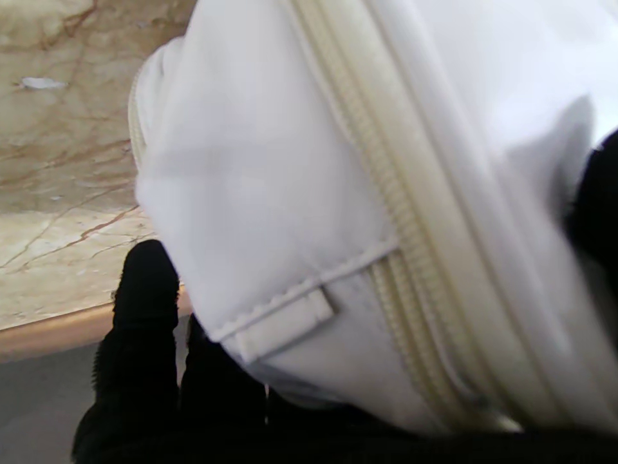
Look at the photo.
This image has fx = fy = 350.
(1) Checking: how far is point (346, 324) from my camera right now?
A) 0.4 in B) 0.8 in C) 2.6 in D) 1.4 in
Solution: C
(2) How far does point (60, 206) lie from the point of view of this shot?
A) 6.9 in B) 4.3 in C) 2.7 in D) 11.2 in
Solution: A
(3) depth of point (31, 338)
A) 13.7 in B) 6.2 in
Solution: A
(4) What is the distance between the camera and point (297, 271)?
A) 1.4 in B) 2.6 in
Solution: B
(5) Find the depth of point (31, 390).
A) 23.3 in B) 7.5 in C) 4.2 in D) 13.2 in
Solution: D
